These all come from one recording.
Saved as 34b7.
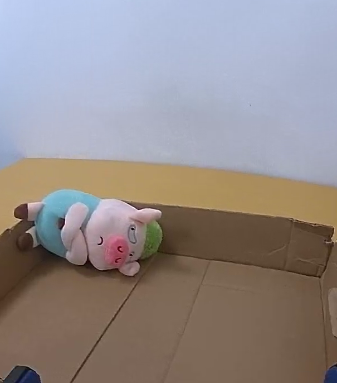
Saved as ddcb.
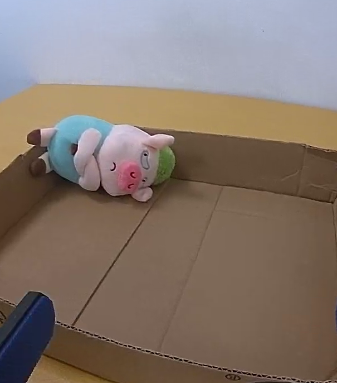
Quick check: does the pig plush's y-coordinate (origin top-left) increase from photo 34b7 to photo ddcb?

no

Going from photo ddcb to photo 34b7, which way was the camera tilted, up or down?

up

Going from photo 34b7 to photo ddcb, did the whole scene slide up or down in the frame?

up

